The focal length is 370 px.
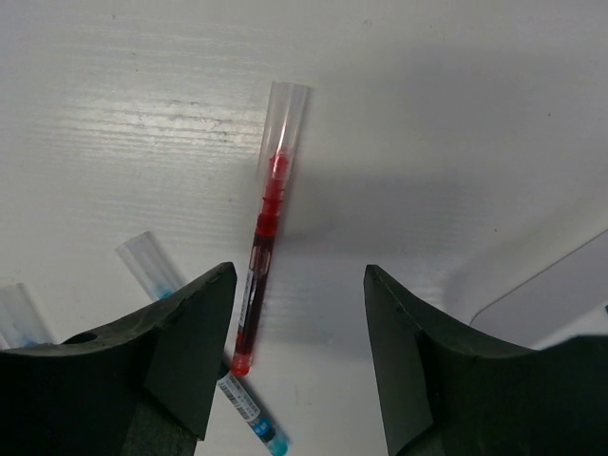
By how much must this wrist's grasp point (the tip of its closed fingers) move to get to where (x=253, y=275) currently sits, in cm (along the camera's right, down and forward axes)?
(-2.2, 0.4, 2.7)

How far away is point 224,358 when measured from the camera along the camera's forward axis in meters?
0.191

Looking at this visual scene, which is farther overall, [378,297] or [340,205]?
[340,205]

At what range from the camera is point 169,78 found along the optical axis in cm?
15.5

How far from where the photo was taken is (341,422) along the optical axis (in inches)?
7.94

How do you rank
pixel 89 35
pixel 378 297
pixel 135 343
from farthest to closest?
pixel 89 35 → pixel 378 297 → pixel 135 343

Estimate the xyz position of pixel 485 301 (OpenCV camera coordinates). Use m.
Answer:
(0.086, 0.038, 0.184)

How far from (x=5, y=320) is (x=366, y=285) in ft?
0.590

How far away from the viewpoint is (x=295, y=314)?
0.605ft

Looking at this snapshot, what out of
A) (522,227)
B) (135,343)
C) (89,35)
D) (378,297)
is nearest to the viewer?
(135,343)

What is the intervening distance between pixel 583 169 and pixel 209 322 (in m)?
0.173

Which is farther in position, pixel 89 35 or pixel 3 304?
pixel 3 304

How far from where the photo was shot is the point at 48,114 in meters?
0.158

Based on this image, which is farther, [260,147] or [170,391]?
[260,147]

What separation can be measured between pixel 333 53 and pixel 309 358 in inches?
5.70

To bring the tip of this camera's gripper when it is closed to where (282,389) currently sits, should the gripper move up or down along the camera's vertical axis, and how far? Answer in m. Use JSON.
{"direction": "down", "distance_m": 0.068}

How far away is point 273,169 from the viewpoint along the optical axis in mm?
164

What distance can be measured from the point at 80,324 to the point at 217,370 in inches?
4.05

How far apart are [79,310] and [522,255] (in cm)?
21.8

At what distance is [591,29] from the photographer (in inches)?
6.00

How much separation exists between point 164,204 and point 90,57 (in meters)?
0.067

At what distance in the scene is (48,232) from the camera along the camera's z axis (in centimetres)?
17.2

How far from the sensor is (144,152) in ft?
0.536

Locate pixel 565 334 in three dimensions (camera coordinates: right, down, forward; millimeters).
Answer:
(128, 55, 186)

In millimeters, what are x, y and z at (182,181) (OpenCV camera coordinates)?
(-58, -19, 167)

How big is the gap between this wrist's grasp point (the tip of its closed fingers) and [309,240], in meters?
0.028

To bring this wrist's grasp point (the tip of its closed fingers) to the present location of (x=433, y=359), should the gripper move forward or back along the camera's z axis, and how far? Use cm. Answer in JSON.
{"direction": "back", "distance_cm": 8.4}
